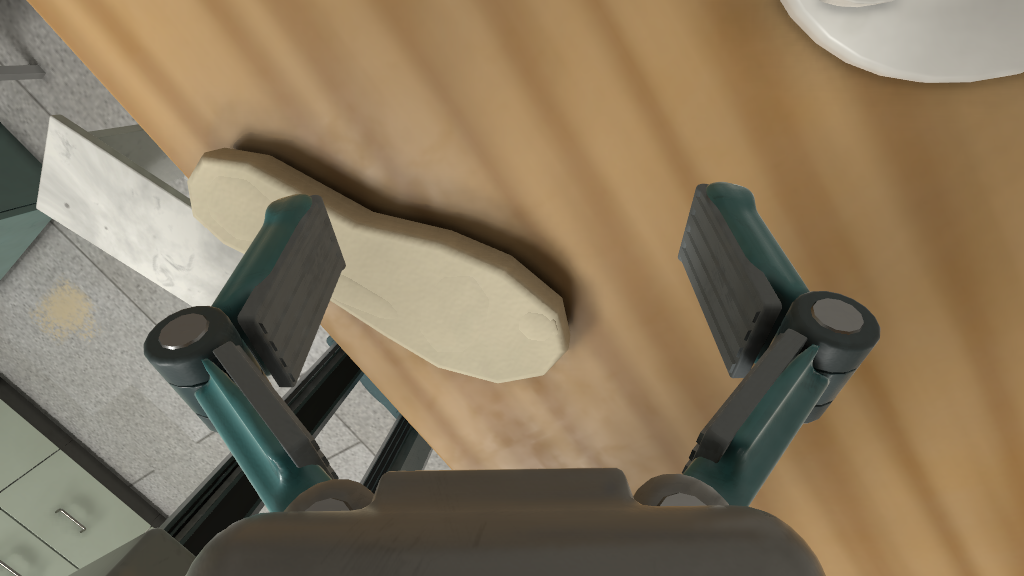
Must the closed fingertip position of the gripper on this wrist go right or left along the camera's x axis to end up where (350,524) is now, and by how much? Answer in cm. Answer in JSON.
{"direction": "left", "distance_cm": 1.7}

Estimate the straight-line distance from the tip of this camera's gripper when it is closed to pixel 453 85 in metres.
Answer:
0.183

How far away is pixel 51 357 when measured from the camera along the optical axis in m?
1.763

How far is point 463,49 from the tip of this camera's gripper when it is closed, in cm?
18.5

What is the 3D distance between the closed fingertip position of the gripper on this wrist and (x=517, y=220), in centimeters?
18.0

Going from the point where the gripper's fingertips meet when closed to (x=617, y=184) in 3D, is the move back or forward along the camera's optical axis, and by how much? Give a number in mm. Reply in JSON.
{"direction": "forward", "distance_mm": 158}

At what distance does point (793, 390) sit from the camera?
0.086 meters

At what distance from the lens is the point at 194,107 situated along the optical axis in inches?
12.54

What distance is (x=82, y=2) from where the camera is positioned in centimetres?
30.2

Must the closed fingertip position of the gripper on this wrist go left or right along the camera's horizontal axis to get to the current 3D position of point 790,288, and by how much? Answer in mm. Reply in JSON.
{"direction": "right", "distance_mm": 56}

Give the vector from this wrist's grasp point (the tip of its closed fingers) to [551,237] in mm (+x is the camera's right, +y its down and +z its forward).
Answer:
(26, -15, 179)

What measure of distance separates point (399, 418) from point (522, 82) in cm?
105.5

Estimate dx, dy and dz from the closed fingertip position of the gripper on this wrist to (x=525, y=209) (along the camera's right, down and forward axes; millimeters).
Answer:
(9, -32, 174)

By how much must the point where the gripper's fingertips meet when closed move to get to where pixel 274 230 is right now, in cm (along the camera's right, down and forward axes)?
(-5.5, 0.4, -2.0)

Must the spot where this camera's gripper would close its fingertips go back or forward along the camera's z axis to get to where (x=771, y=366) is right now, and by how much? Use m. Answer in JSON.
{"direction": "back", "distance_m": 0.051}

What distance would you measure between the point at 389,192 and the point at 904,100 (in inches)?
11.47

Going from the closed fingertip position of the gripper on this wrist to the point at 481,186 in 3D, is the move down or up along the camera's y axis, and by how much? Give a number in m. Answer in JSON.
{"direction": "up", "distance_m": 0.046}

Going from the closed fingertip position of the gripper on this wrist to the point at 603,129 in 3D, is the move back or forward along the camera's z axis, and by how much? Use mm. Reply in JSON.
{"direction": "forward", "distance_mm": 146}

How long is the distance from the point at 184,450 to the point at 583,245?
6.923ft

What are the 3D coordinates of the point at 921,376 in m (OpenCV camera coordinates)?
(0.260, 0.056, 0.311)
